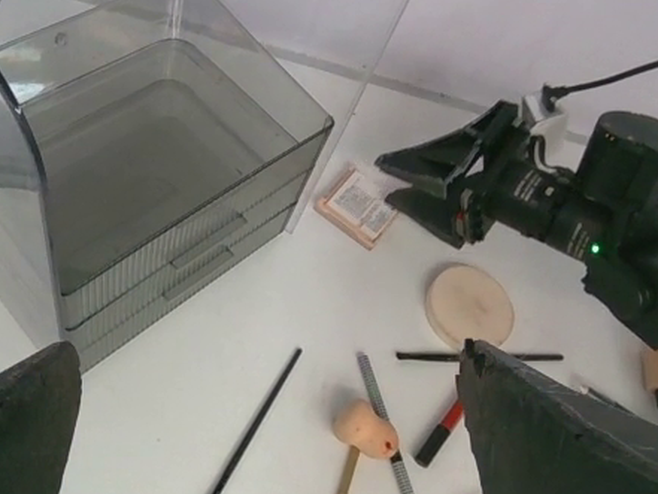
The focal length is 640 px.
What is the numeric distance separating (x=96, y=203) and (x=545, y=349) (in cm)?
44.7

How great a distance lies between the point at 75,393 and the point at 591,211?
0.47m

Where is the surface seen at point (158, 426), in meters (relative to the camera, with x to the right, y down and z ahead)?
(-0.134, 0.141, 0.489)

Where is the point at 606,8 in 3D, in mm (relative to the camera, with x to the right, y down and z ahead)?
(280, -242, 689)

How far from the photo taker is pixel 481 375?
135 mm

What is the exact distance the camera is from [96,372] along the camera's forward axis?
1.624ft

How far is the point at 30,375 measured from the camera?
0.12m

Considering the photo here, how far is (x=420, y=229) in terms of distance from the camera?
0.67 m

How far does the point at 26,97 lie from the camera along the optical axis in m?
0.47

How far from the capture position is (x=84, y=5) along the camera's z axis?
691 millimetres

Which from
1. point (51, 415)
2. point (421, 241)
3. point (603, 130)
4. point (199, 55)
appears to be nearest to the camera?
point (51, 415)

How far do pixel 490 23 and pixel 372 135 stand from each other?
0.559 ft

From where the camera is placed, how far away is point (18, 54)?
444 millimetres

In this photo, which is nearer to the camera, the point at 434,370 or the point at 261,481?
the point at 261,481

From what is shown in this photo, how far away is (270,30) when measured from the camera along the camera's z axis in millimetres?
739

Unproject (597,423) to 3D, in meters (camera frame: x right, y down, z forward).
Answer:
(0.039, 0.026, 0.096)

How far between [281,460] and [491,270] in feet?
0.99

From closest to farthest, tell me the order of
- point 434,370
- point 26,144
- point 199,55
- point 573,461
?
point 573,461 < point 26,144 < point 199,55 < point 434,370

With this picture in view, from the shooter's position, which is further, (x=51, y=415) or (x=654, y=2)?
(x=654, y=2)

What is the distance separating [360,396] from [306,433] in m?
0.06

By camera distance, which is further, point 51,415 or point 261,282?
point 261,282

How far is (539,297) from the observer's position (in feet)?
2.21

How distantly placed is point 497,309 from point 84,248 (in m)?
0.39
